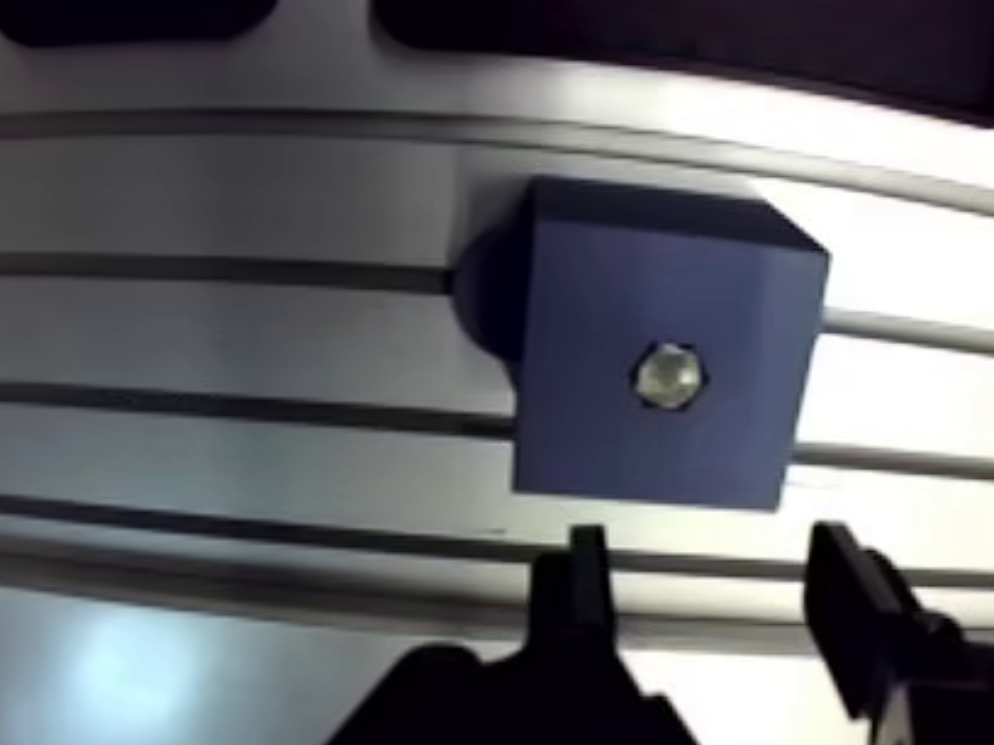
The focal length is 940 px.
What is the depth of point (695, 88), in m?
0.27
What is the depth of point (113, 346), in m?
0.30
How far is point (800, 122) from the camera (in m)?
0.27
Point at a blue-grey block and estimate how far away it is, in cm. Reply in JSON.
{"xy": [678, 269], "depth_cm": 22.1}
